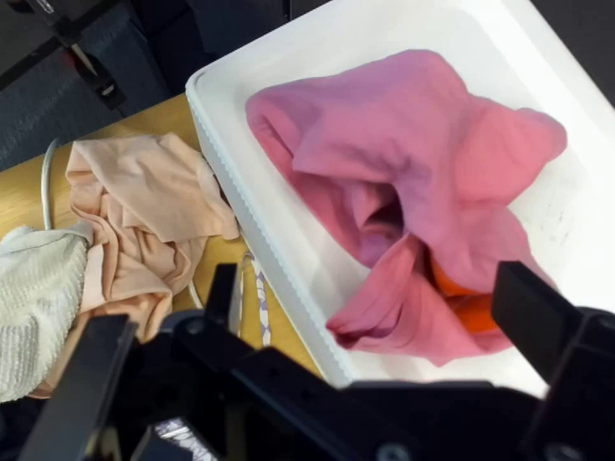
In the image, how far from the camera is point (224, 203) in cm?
45.7

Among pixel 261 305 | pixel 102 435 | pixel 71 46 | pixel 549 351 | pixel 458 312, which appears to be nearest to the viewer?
pixel 102 435

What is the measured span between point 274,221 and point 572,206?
0.211 meters

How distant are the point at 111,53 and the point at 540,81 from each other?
4.184ft

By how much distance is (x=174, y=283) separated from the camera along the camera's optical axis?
0.443m

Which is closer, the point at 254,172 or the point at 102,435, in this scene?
the point at 102,435

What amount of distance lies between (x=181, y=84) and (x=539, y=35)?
539 millimetres

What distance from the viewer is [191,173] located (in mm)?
461

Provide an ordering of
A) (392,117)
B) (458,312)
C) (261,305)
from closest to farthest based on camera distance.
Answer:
(392,117) < (458,312) < (261,305)

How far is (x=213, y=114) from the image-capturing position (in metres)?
0.340

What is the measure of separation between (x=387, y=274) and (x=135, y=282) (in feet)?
0.777

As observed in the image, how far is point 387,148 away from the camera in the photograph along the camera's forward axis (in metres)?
0.266

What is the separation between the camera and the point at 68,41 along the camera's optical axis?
0.374 metres

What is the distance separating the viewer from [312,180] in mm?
328

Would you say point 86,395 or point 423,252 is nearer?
point 86,395

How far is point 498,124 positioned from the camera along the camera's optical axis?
29.2 cm

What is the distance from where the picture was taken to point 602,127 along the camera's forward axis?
0.356 metres

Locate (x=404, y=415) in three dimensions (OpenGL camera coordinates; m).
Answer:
(0.018, -0.035, -0.090)

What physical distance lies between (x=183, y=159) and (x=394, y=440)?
429 mm

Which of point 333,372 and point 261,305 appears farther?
point 261,305

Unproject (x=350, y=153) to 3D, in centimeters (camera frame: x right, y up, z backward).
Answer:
(2.5, 4.5, -27.5)

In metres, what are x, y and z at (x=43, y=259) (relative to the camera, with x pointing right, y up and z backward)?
(-0.236, -0.026, -0.408)

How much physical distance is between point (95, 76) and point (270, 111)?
232 mm
